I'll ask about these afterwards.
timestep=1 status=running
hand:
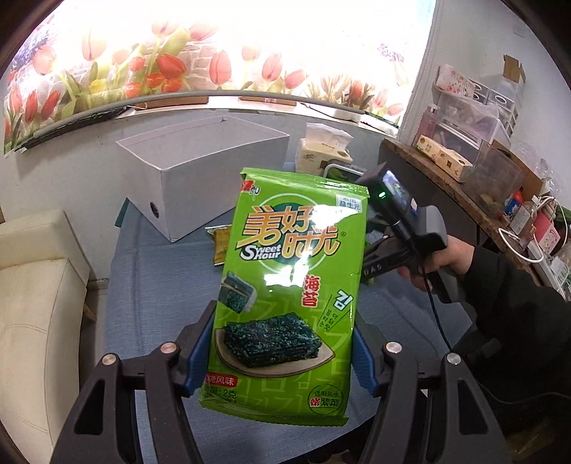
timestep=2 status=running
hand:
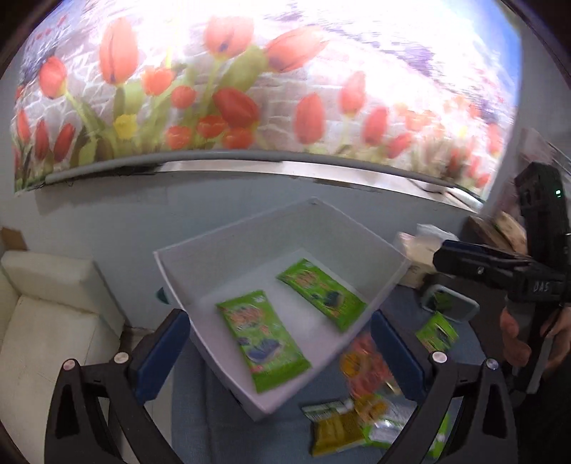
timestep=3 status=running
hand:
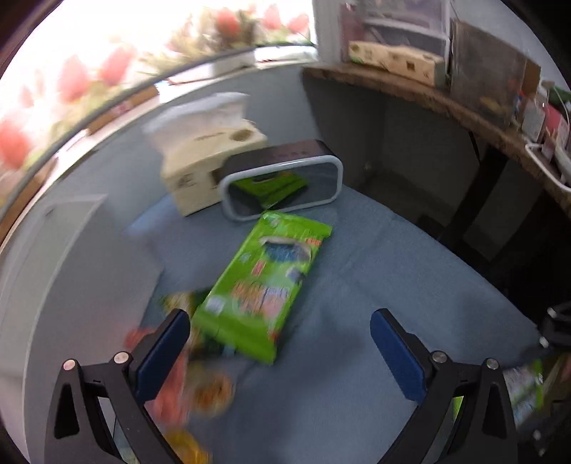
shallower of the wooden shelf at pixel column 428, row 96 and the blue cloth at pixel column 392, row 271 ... the blue cloth
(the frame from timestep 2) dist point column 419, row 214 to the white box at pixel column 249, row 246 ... 50.0 cm
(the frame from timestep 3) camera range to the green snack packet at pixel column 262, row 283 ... 19.3 cm
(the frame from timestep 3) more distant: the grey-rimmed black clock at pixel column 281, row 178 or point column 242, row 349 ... the grey-rimmed black clock at pixel column 281, row 178
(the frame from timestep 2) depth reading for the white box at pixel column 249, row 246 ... 33.8 cm
